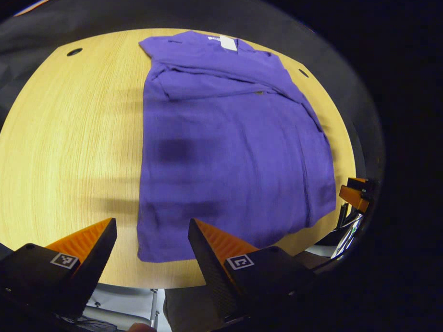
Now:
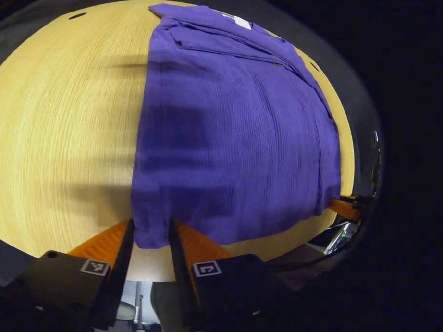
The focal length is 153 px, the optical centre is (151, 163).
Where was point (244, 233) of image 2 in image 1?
hidden
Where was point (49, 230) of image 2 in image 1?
hidden
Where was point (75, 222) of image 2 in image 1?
hidden
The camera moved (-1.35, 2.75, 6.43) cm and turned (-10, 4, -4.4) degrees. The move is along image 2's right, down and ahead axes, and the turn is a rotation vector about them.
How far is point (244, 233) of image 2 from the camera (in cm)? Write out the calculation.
Same point in image 1: hidden, so can't triangulate
Depth ≈ 13.3 cm
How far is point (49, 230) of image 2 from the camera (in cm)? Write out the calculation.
Same point in image 1: hidden, so can't triangulate
Depth ≈ 14.0 cm
